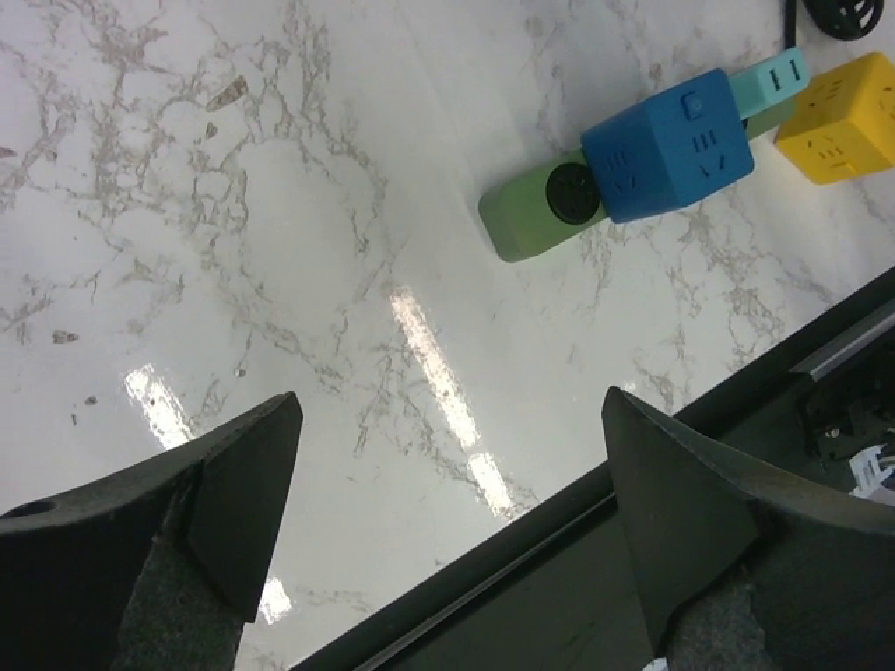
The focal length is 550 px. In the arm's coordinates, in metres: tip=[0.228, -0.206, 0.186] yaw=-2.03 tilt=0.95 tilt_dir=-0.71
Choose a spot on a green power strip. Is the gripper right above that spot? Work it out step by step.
Green power strip: pixel (523, 224)
Spot straight below the gripper: (352, 377)
Error right in the image ≈ 0.094 m
Error up in the image ≈ 0.088 m
Image right, in the arm's axes = (cos(yaw), sin(yaw)) = (cos(-2.03), sin(-2.03)) = (-0.443, -0.896)
Image up, in the arm's axes = (-sin(yaw), cos(yaw)) = (0.896, -0.443)
Move = error right × image right + error up × image up = 0.094 × (-0.443, -0.896) + 0.088 × (0.896, -0.443) = (0.037, -0.123) m
Goal = tip + move = (0.228, -0.206) + (0.037, -0.123) = (0.265, -0.329) m
Distance to move = √(0.037² + (-0.123)²) = 0.128 m
Lined up (within 0.02 m)? 0.128 ≥ 0.02, so no
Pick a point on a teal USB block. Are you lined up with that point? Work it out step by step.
Teal USB block: pixel (778, 77)
Spot straight below the gripper: (352, 377)
Error right in the image ≈ 0.236 m
Error up in the image ≈ 0.176 m
Image right, in the arm's axes = (cos(yaw), sin(yaw)) = (cos(-2.03), sin(-2.03)) = (-0.443, -0.896)
Image up, in the arm's axes = (-sin(yaw), cos(yaw)) = (0.896, -0.443)
Move = error right × image right + error up × image up = 0.236 × (-0.443, -0.896) + 0.176 × (0.896, -0.443) = (0.053, -0.289) m
Goal = tip + move = (0.228, -0.206) + (0.053, -0.289) = (0.281, -0.495) m
Distance to move = √(0.053² + (-0.289)²) = 0.294 m
Lined up (within 0.02 m)? 0.294 ≥ 0.02, so no
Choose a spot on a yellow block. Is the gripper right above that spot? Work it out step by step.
Yellow block: pixel (836, 136)
Spot straight below the gripper: (352, 377)
Error right in the image ≈ 0.333 m
Error up in the image ≈ 0.167 m
Image right, in the arm's axes = (cos(yaw), sin(yaw)) = (cos(-2.03), sin(-2.03)) = (-0.443, -0.896)
Image up, in the arm's axes = (-sin(yaw), cos(yaw)) = (0.896, -0.443)
Move = error right × image right + error up × image up = 0.333 × (-0.443, -0.896) + 0.167 × (0.896, -0.443) = (0.002, -0.372) m
Goal = tip + move = (0.228, -0.206) + (0.002, -0.372) = (0.230, -0.578) m
Distance to move = √(0.002² + (-0.372)²) = 0.372 m
Lined up (within 0.02 m)? 0.372 ≥ 0.02, so no
